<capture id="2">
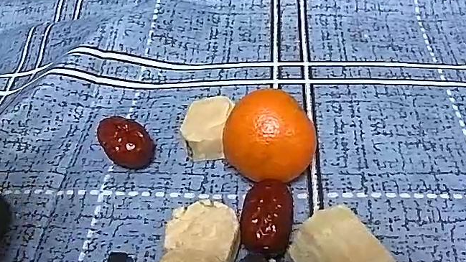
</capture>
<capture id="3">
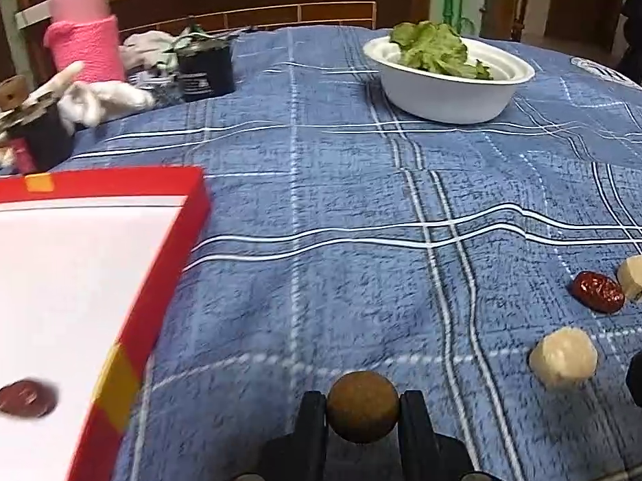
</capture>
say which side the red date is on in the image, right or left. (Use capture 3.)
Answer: right
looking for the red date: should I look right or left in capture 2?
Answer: left
